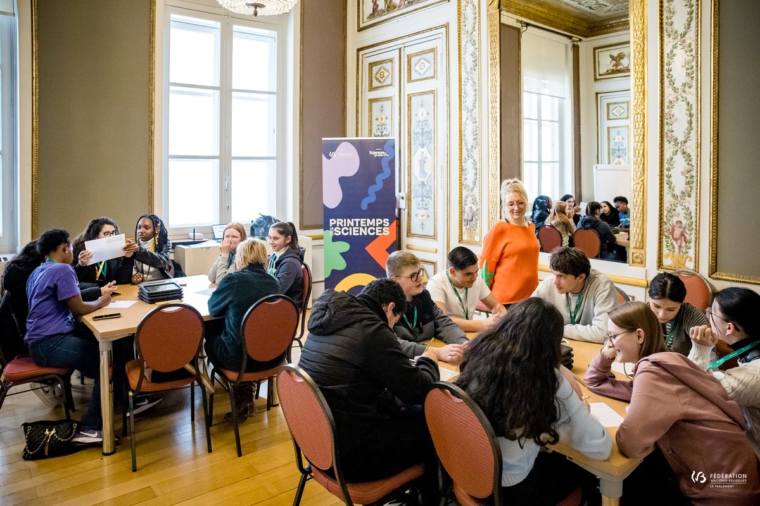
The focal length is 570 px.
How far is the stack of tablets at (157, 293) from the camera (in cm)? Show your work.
Edges: (137, 294), (182, 290)
Actual span ≈ 31.0 cm
Span in pixels = √((182 - 137)² + (294 - 290)²) = 45 px
Depth = focal length · actual span / span in pixels = 570 · 31.0 / 45 = 392.7 cm
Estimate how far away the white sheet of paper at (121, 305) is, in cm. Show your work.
Edges: (106, 307), (137, 301)
Actual span ≈ 20.7 cm
Span in pixels = √((137 - 106)² + (307 - 301)²) = 32 px
Depth = focal length · actual span / span in pixels = 570 · 20.7 / 32 = 368.7 cm
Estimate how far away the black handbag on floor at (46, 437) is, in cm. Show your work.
Edges: (22, 428), (78, 428)
Actual span ≈ 31.3 cm
Span in pixels = 78 - 22 = 56 px
Depth = focal length · actual span / span in pixels = 570 · 31.3 / 56 = 318.6 cm
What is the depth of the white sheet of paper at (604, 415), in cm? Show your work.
Edges: (590, 403), (618, 426)
Actual span ≈ 13.3 cm
Span in pixels = √((618 - 590)² + (426 - 403)²) = 36 px
Depth = focal length · actual span / span in pixels = 570 · 13.3 / 36 = 210.6 cm
